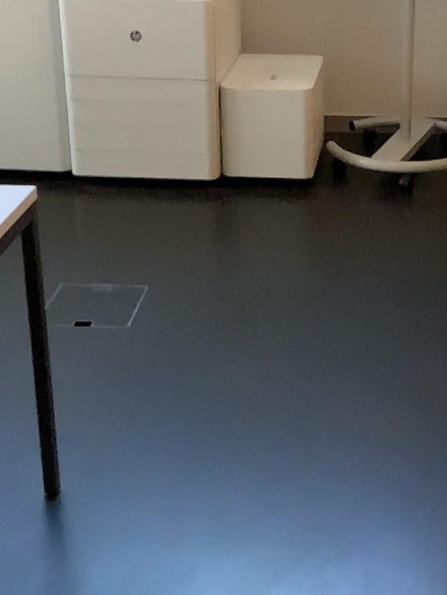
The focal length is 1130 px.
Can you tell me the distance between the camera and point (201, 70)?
413cm

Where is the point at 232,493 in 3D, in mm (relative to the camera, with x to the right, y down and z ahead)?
(23, 431, 2590)

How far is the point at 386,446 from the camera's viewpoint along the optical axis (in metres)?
2.73

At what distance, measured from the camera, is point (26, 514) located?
255 centimetres

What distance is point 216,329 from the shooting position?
130 inches

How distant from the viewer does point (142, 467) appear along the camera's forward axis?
269 cm

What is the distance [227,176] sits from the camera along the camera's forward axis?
4.37 m

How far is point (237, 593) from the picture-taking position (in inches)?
90.8

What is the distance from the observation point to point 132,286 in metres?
3.55

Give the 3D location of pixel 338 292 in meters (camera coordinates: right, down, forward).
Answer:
(0.35, -0.01, 3.48)

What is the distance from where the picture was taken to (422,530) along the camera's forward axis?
8.04ft

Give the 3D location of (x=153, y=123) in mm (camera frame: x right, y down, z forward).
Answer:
(-267, -657, 4266)
